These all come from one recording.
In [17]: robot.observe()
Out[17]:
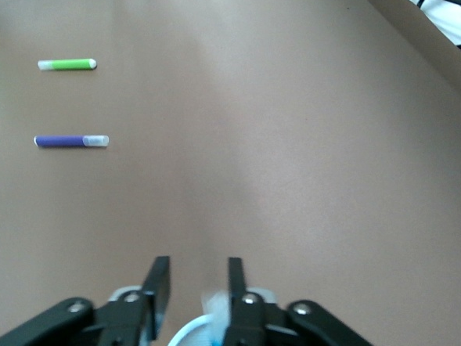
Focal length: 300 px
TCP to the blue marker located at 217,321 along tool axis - 2.8 cm
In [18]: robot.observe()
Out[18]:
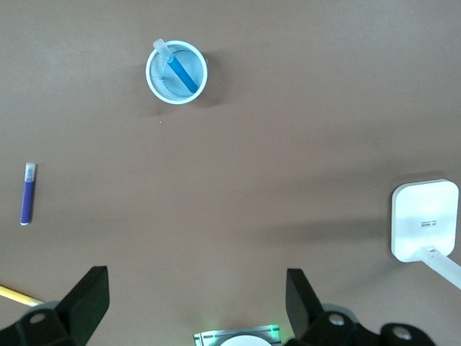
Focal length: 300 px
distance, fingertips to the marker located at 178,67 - 36.9 cm
